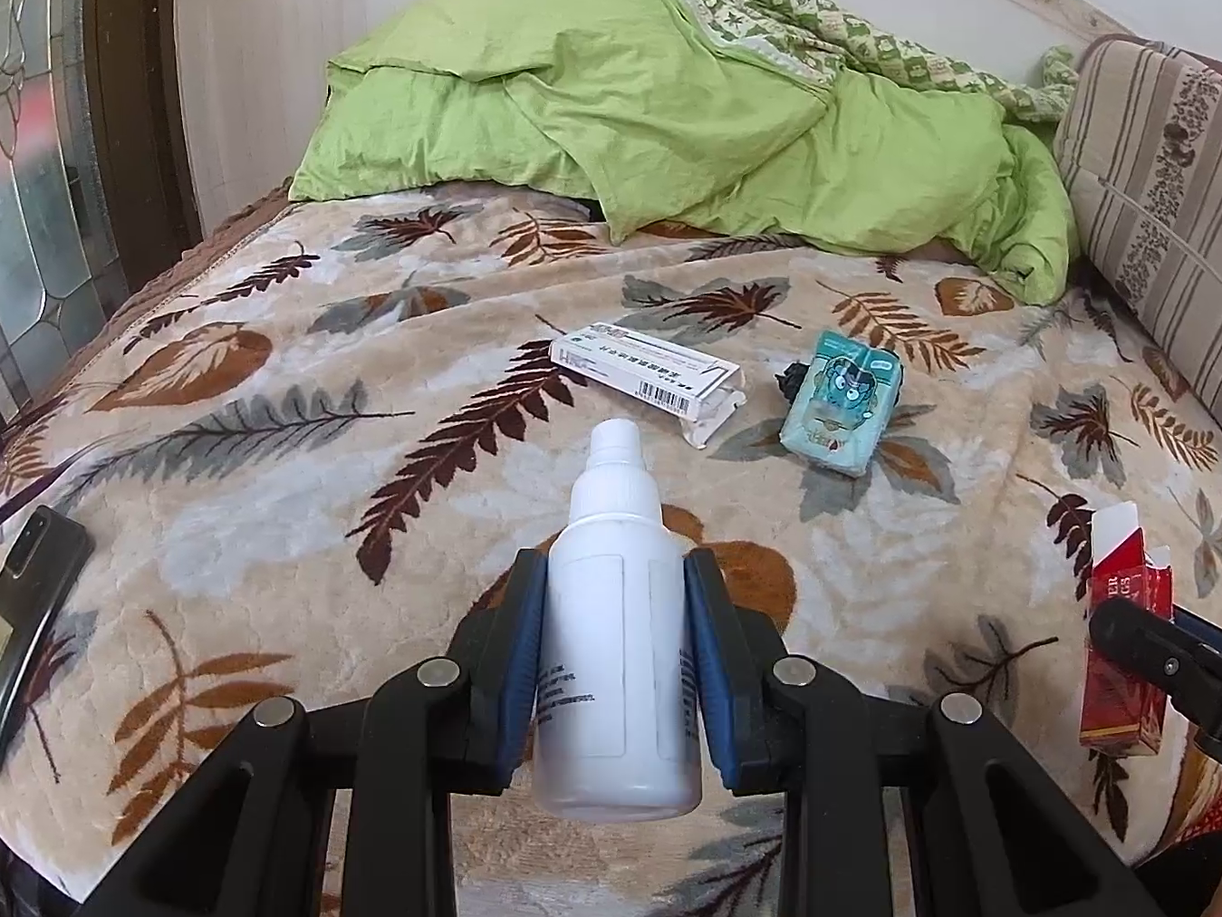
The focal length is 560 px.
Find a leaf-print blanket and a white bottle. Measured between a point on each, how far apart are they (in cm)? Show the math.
Leaf-print blanket: pixel (310, 458), depth ~ 27.3 cm
White bottle: pixel (617, 748), depth ~ 8.0 cm
Offset across the image ~ 17.2 cm
Depth offset = 27.3 - 8.0 = 19.3 cm
Total distance = sqrt(offset across the image**2 + depth offset**2) = sqrt(17.2**2 + 19.3**2) = 25.9 cm
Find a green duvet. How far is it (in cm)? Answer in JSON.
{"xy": [717, 98], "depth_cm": 56.1}
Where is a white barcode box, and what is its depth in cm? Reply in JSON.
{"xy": [692, 384], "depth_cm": 31.4}
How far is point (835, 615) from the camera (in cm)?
22.1
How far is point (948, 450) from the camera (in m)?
0.321
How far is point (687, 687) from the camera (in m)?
0.092
